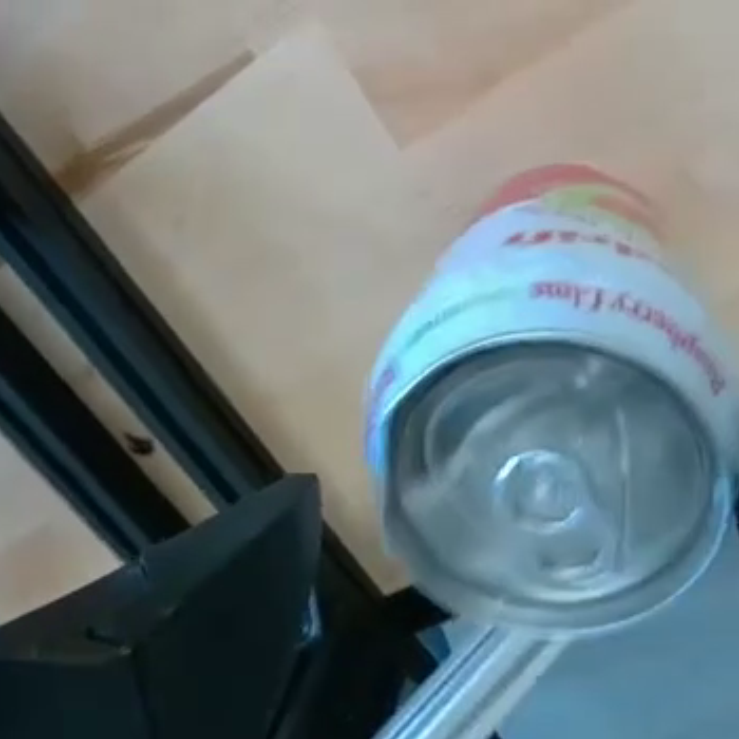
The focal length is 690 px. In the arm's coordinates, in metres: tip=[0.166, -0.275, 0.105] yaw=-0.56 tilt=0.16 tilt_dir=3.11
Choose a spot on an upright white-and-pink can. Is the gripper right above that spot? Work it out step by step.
Upright white-and-pink can: pixel (556, 423)
Spot straight below the gripper: (536, 505)
Offset right in the image ≈ 0.002 m
Offset up in the image ≈ 0.015 m
Image right, in the arm's axes = (cos(yaw), sin(yaw)) = (cos(-0.56), sin(-0.56)) = (0.847, -0.531)
Image up, in the arm's axes = (-sin(yaw), cos(yaw)) = (0.531, 0.847)
Move = offset right * image right + offset up * image up = 0.002 * (0.847, -0.531) + 0.015 * (0.531, 0.847) = (0.010, 0.012) m
New position = tip + move = (0.166, -0.275) + (0.010, 0.012) = (0.176, -0.263) m
Length of the move = sqrt(0.010^2 + 0.012^2) = 0.016 m
Lined up (within 0.02 m)? 0.016 < 0.02, so yes
